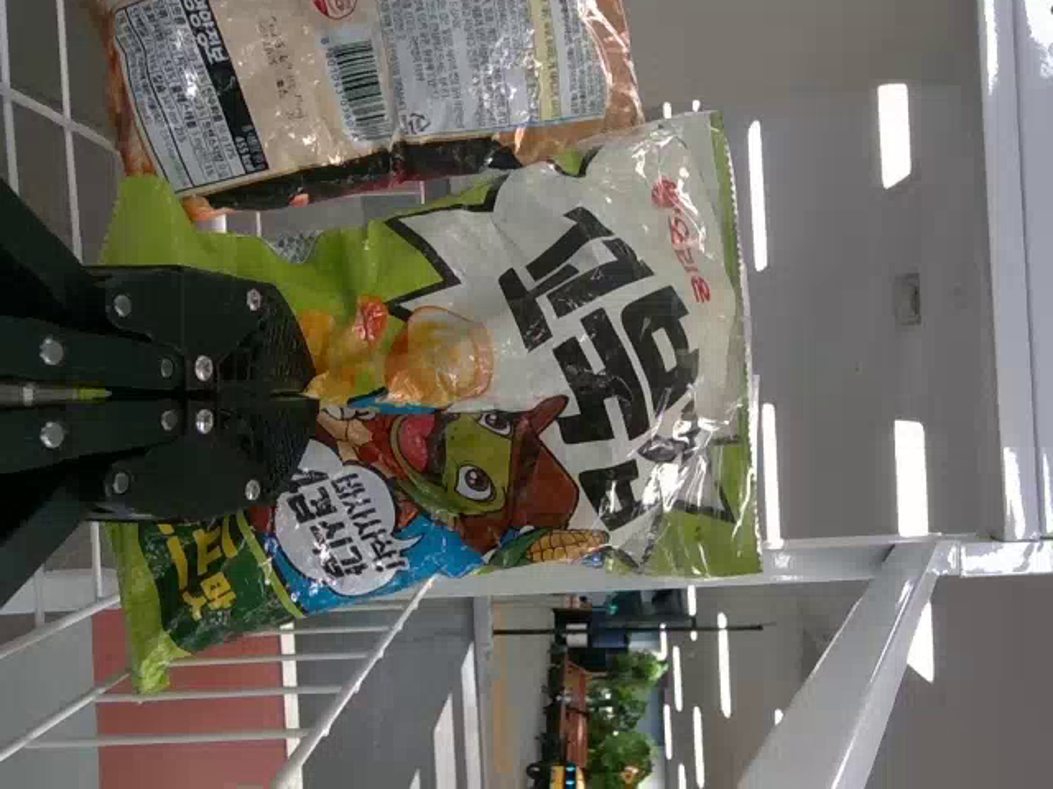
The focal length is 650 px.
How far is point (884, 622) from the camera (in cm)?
18.8
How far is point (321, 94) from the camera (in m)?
0.23
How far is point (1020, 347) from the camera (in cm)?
27.3
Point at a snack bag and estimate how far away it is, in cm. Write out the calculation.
Location: (257, 102)
Endpoints: (111, 108), (639, 108)
Size in pixels = 639 - 111 = 528 px
Physical size: about 19.3 cm
Distance from the camera = focal length * physical size / size in pixels = 650 * 19.3 / 528 = 23.8 cm
